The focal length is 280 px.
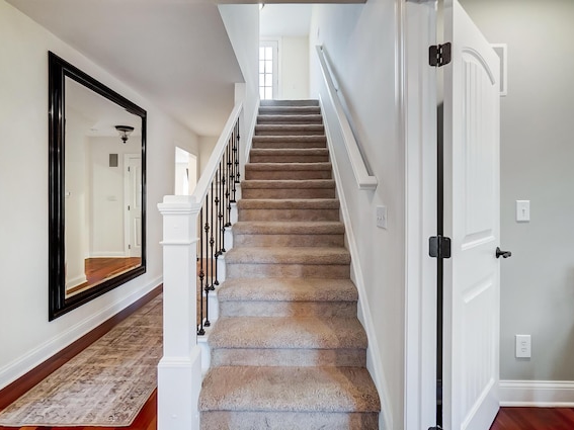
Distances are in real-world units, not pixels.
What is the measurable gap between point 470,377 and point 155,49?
2989 millimetres

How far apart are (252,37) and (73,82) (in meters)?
2.23

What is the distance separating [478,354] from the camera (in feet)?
4.27

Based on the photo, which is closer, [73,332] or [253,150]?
[73,332]

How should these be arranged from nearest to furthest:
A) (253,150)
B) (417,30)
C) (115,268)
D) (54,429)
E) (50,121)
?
(417,30) → (54,429) → (50,121) → (115,268) → (253,150)

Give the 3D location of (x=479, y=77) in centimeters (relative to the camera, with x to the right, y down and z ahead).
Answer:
(87, -62, 128)

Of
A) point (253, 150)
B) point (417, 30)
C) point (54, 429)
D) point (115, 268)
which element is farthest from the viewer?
point (253, 150)

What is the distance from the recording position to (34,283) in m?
1.95

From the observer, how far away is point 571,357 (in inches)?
64.6

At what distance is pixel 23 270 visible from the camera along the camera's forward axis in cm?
188

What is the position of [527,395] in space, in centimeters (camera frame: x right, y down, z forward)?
(139, 104, 164)

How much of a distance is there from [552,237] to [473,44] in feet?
3.97

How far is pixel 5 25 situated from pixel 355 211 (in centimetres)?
252

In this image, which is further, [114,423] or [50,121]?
[50,121]

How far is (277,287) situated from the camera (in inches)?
73.3

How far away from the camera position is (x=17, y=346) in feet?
5.99

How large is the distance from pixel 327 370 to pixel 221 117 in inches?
150

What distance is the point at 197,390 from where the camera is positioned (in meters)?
1.40

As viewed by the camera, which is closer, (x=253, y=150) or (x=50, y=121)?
(x=50, y=121)

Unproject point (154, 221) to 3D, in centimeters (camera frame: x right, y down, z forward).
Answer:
(-170, 8, 365)

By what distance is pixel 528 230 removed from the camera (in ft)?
5.40

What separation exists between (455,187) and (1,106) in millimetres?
2533

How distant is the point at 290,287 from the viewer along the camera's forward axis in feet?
6.13
